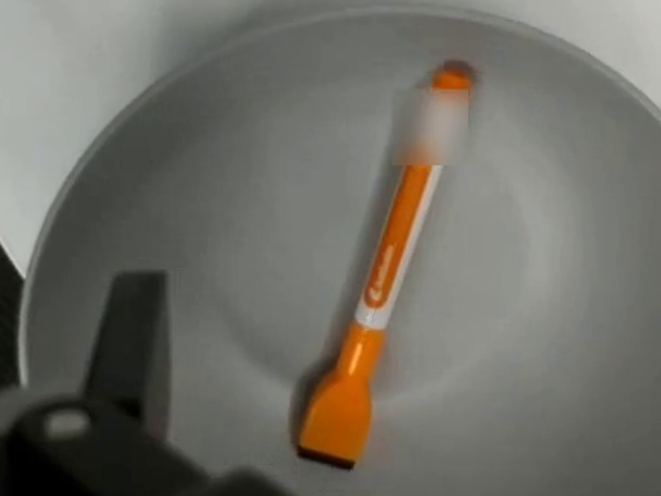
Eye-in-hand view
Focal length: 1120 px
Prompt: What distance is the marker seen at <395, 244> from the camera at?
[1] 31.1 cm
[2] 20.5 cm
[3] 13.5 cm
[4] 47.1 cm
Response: [1] 31.1 cm

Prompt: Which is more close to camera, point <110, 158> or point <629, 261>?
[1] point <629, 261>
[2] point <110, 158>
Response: [2] point <110, 158>

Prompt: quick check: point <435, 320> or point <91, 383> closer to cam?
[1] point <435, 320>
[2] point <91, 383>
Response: [2] point <91, 383>

